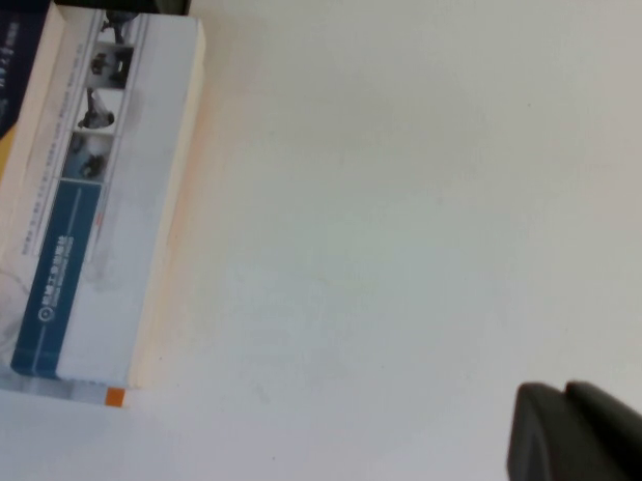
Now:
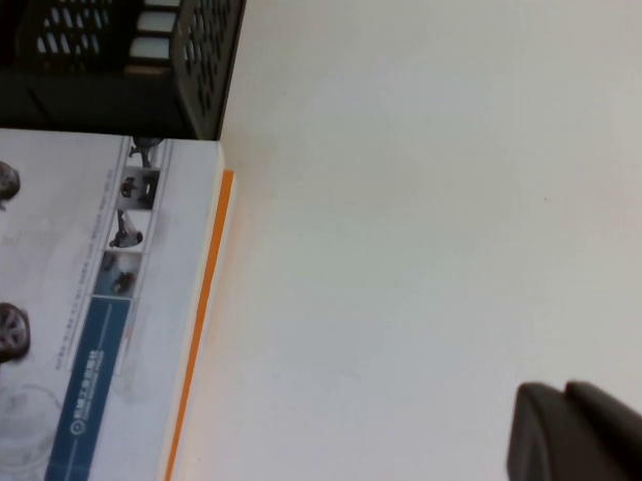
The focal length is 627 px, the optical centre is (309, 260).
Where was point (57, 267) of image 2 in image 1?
[22, 147]
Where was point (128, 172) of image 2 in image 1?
[99, 48]
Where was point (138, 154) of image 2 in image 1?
[111, 29]
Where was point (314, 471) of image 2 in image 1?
[292, 367]
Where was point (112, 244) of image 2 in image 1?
[81, 124]
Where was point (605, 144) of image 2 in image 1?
[609, 44]
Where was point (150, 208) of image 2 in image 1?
[123, 88]
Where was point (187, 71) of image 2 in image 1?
out of view
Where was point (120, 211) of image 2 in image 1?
[90, 90]
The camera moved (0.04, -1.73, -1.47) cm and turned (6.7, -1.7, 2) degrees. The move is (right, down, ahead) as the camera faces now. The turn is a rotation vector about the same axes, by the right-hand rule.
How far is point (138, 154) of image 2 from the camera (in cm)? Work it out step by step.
Same point in image 1: (111, 29)
Lens distortion: small
With the camera's turn undone = (111, 29) rotated by (-6.7, 1.7, -2) degrees = (131, 117)
Shift in y = 117 − 154 = -37 px
Pixels from centre = 117 − 260 = -143 px
Depth = (focal length × move down − pixels from centre × move ahead) ÷ shift = (627 × (-1.73) − (-143) × (-1.47)) ÷ (-37) = (-1084.71 − 210.21) ÷ (-37) = -1294.92 ÷ (-37) = 35.0 cm
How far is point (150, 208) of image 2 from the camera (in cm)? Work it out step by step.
Same point in image 1: (123, 88)
Lens distortion: small
With the camera's turn undone = (123, 88) rotated by (-6.7, 1.7, -2) degrees = (143, 172)
Shift in y = 172 − 208 = -36 px
Pixels from centre = 172 − 260 = -88 px
Depth = (focal length × move down − pixels from centre × move ahead) ÷ shift = (627 × (-1.73) − (-88) × (-1.47)) ÷ (-36) = (-1084.71 − 129.36) ÷ (-36) = -1214.07 ÷ (-36) = 33.7 cm
